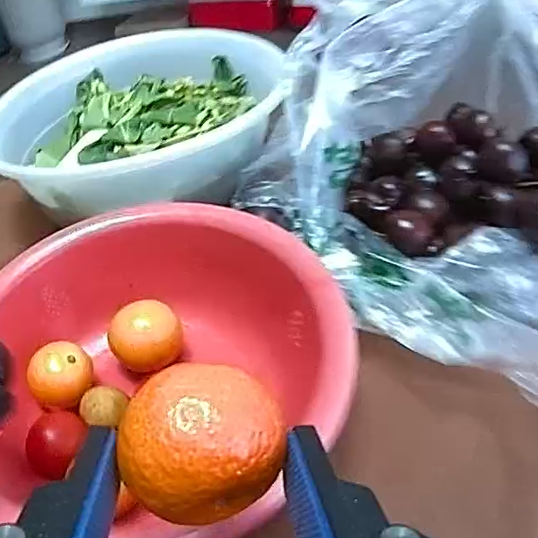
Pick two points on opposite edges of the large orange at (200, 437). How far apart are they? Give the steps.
Actual size ~ 3.8 cm
Edges: (195, 524), (206, 364)
Apparent size = sqrt((206 - 195)**2 + (524 - 364)**2) = 160 px
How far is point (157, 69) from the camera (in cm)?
44.2
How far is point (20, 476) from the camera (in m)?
0.225
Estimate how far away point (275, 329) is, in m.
0.267
